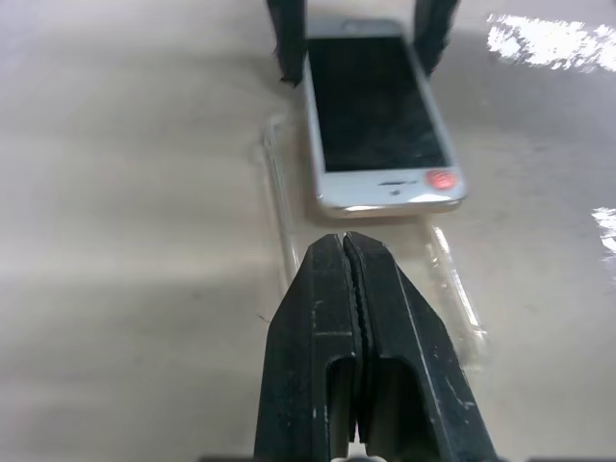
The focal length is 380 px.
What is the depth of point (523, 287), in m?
0.136
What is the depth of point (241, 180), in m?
0.149
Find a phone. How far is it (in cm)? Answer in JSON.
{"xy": [381, 151], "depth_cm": 14.5}
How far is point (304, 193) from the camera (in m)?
0.147
